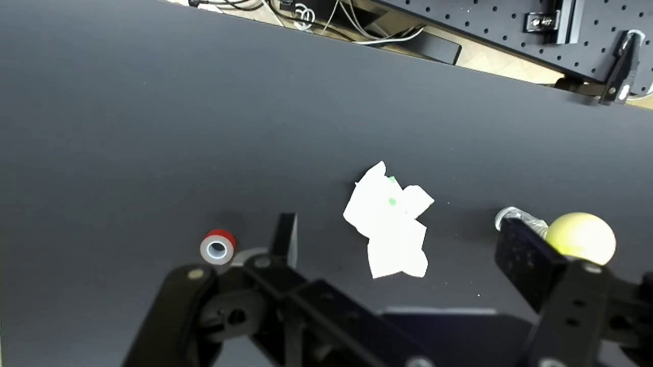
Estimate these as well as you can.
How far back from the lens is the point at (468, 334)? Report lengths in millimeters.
Close to 89 millimeters.
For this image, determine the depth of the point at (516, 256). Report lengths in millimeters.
144 millimeters from the camera.
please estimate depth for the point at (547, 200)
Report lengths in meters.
Close to 0.629 meters.
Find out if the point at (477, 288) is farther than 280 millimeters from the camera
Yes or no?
yes
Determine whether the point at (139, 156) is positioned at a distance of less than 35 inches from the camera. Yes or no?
yes
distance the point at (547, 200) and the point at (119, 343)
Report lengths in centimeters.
Around 77.7 centimeters, point to point.
